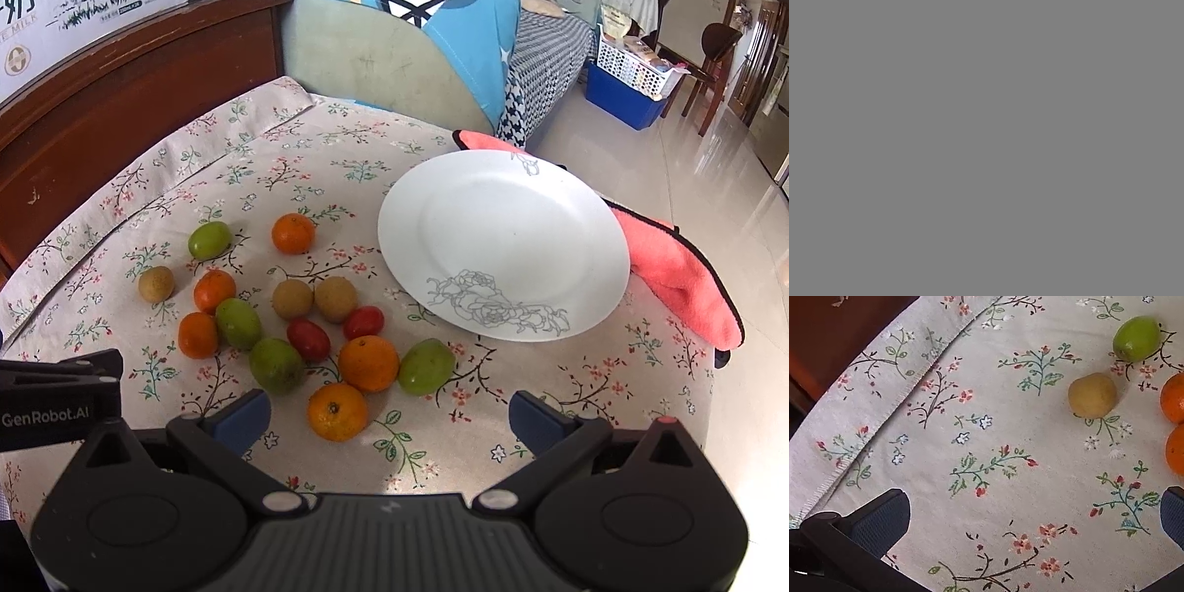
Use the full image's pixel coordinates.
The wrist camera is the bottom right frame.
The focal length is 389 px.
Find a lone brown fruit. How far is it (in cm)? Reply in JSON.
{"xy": [1092, 396], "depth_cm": 22.7}
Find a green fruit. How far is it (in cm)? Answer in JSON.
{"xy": [1136, 337], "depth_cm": 24.6}
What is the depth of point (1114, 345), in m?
0.253
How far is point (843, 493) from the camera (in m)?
0.242
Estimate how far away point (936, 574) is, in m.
0.199
